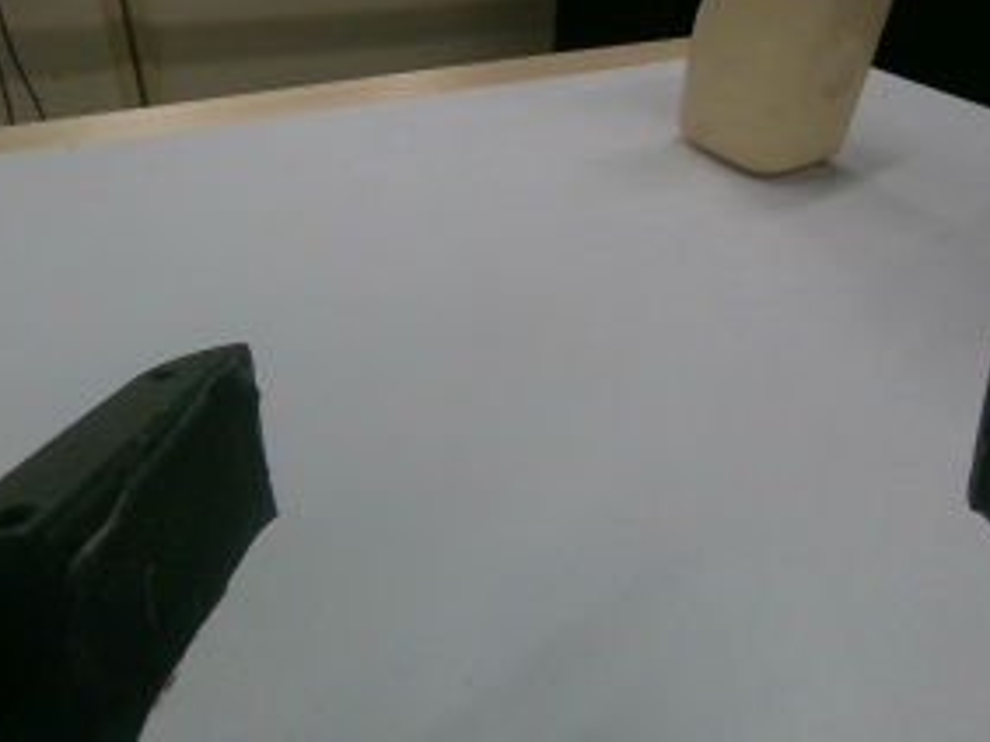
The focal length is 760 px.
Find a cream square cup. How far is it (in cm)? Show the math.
Location: (792, 15)
Edge pixels: (695, 39), (862, 80)
Size in the image = √((862 - 695)² + (80 - 39)²) = 172 px
Real size ≈ 9.4 cm
Depth = focal length · real size / size in the image = 760 · 9.4 / 172 = 41.5 cm
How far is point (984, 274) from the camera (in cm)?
36.7
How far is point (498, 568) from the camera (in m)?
0.202
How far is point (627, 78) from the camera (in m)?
0.557
